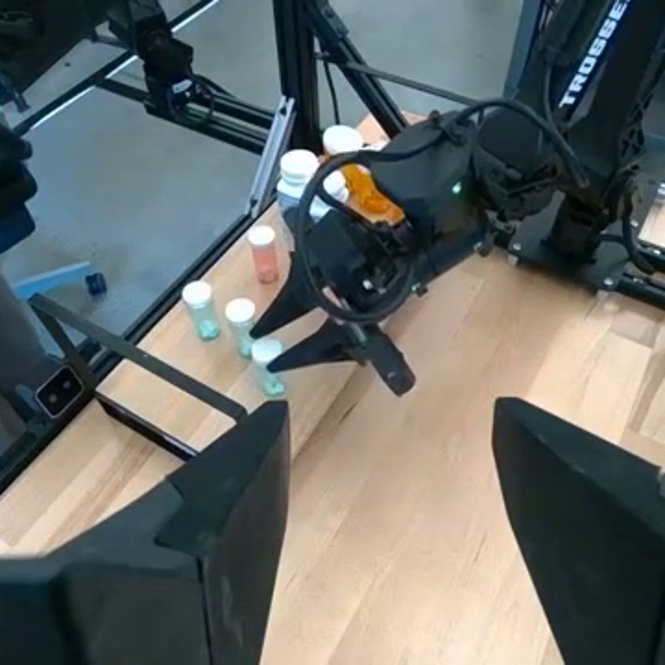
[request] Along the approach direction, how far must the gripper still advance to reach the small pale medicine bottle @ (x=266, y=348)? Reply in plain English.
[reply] Roughly 37.4cm ahead of the tips.
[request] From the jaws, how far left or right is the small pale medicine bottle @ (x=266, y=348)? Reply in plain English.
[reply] 7.5cm to the left to line up with the small pale medicine bottle @ (x=266, y=348).
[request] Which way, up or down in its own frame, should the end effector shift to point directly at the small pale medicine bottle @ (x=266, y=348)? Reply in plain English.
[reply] For pointing at the small pale medicine bottle @ (x=266, y=348), the required vertical shift in the end effector's frame is down.
